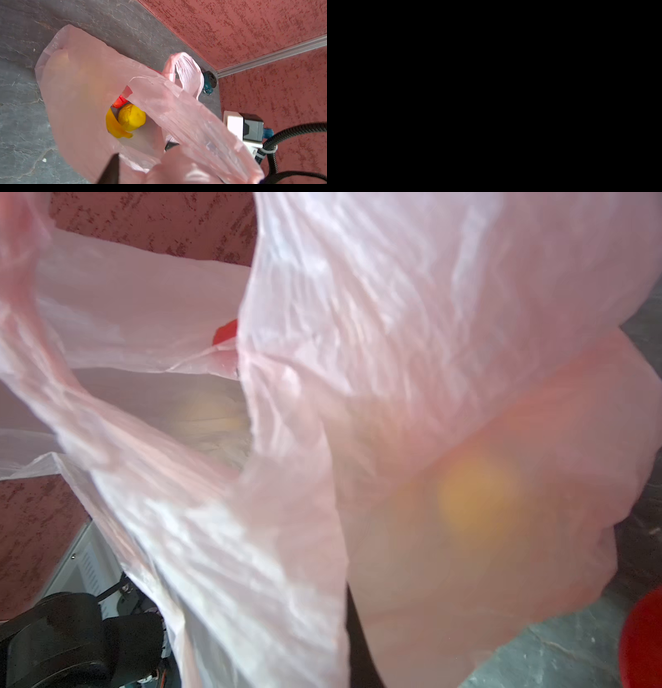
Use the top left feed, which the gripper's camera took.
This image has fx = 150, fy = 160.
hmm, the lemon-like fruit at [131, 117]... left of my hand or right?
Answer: left
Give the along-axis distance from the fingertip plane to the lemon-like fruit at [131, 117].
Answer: 9.2 inches
